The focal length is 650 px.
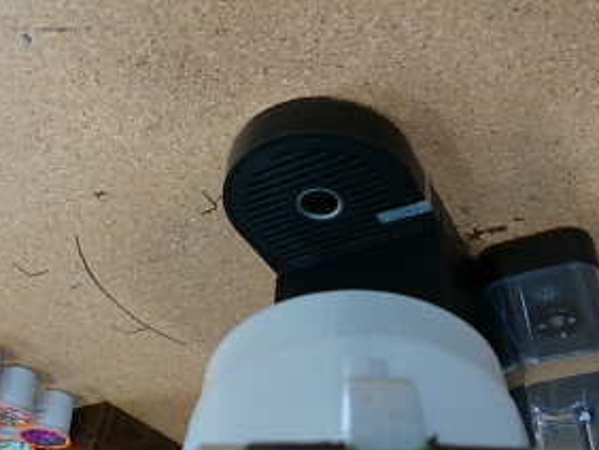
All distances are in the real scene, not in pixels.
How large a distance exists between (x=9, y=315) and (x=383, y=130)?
380 millimetres

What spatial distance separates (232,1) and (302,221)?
0.140m

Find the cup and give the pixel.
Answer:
(347,370)

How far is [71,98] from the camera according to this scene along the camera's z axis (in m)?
0.381

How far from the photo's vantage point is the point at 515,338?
419mm

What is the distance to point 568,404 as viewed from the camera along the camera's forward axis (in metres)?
0.374

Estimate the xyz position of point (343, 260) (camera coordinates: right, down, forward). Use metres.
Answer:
(0.029, 0.023, 0.428)

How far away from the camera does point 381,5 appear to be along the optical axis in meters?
0.324

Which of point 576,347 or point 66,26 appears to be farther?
point 576,347

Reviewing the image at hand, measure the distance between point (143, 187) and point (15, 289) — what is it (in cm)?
18.0

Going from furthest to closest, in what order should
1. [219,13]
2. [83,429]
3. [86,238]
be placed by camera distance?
[83,429], [86,238], [219,13]

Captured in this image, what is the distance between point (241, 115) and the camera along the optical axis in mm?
383

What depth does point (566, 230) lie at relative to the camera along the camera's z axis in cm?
43.7

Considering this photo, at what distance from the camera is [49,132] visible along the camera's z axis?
40.3cm

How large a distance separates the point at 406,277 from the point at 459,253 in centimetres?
5.5

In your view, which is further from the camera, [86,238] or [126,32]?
[86,238]

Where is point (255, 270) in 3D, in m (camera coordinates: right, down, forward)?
(-0.033, 0.035, 0.498)

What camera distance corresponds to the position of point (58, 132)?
15.86 inches
